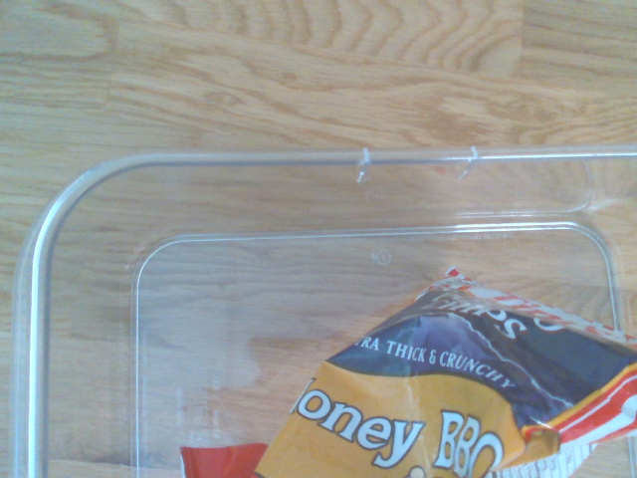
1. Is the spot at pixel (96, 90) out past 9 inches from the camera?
yep
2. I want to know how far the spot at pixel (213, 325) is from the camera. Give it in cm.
27.8
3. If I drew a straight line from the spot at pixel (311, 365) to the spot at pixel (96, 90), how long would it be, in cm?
16.5
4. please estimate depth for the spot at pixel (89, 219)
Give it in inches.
11.0
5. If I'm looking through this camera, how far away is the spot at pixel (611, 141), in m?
0.320
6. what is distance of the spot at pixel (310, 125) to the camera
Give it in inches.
11.8
